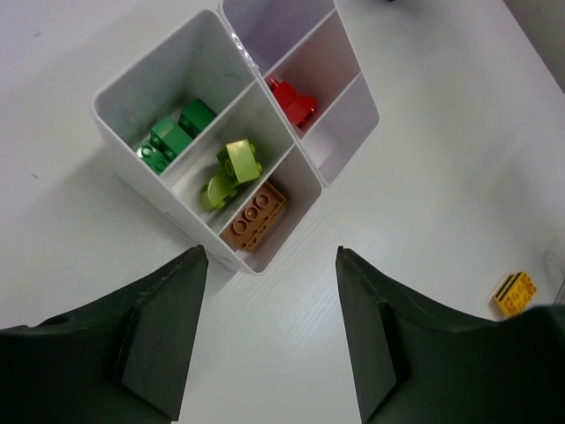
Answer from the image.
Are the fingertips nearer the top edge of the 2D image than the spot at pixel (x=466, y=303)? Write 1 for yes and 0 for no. 1.
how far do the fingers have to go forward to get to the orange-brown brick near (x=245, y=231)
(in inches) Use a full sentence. Counting only the direction the gripper points, the orange-brown brick near (x=245, y=231) is ahead of the jaw tips by 4.0 in.
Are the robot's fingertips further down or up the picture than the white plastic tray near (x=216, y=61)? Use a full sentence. In the picture, the robot's fingertips appear further down.
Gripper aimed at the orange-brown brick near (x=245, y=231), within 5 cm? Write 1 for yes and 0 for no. 0
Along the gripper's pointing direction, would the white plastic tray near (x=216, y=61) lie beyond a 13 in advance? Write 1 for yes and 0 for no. 0
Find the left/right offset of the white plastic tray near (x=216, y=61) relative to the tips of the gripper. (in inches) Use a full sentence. Laterally, the white plastic tray near (x=216, y=61) lies away from the gripper tips by 1.6 in left.
